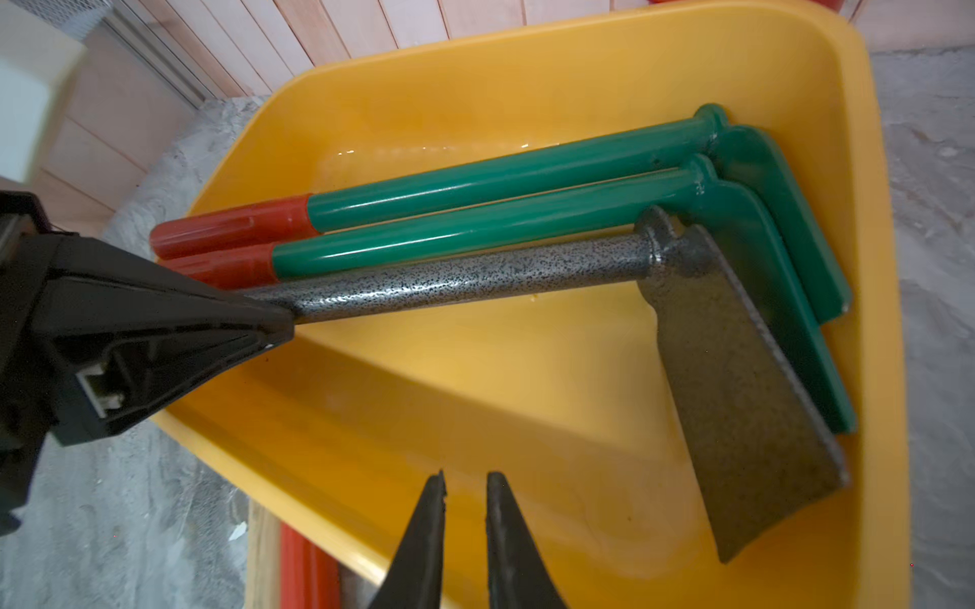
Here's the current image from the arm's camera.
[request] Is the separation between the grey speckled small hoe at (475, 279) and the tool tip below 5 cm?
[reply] No
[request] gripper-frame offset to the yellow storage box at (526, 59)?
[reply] 3.4 cm right; 11.8 cm up; 18.5 cm forward
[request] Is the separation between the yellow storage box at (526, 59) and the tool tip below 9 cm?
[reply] No
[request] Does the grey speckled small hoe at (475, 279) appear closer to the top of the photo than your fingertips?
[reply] Yes
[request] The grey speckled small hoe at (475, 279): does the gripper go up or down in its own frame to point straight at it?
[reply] Up
